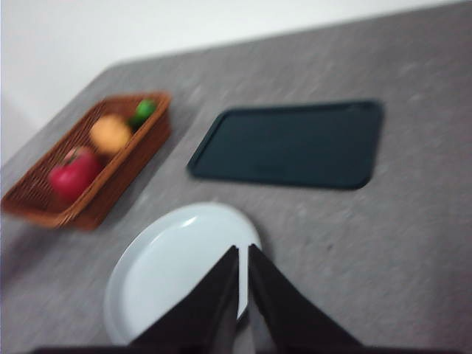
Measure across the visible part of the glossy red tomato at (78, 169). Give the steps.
True size ≈ 8.7 cm
Edges: (56, 192), (94, 154)
Apparent size = √((94 - 56)² + (192 - 154)²) = 54 px
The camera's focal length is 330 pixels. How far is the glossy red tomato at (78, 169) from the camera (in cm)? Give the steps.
Distance = focal length × true size / apparent size = 330 × 8.7 / 54 = 53.2 cm
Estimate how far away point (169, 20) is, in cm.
81.6
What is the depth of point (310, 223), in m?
0.371
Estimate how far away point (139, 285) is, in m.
0.391
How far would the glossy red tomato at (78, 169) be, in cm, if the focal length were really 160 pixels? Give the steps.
Distance = focal length × true size / apparent size = 160 × 8.7 / 54 = 25.8 cm
